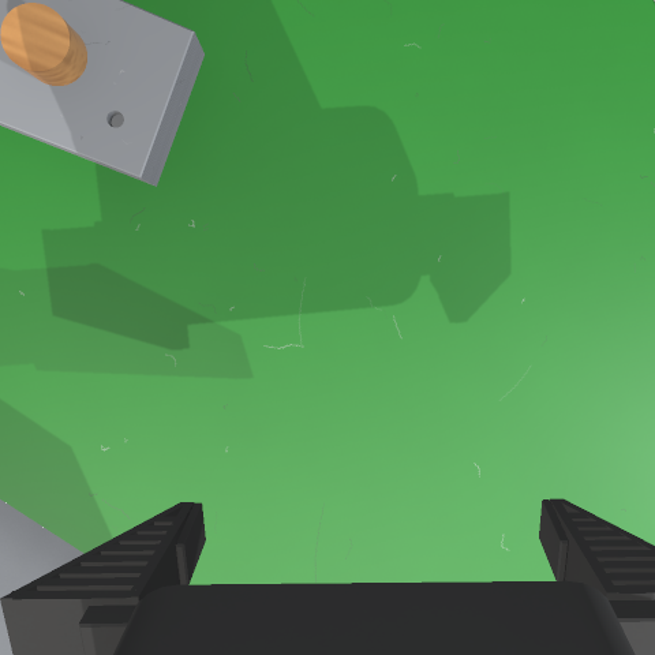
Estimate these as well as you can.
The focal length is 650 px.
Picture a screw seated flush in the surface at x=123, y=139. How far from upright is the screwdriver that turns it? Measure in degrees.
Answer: 0
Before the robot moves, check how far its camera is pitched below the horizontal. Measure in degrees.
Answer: 84
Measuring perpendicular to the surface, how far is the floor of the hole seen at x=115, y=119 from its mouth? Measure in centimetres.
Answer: 0.5
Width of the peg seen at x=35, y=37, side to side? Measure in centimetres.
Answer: 1.9
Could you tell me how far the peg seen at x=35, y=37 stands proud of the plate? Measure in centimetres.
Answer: 1.6
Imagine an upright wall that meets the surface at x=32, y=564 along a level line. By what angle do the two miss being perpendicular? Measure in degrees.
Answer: 90
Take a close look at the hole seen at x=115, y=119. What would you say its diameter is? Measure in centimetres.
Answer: 0.5
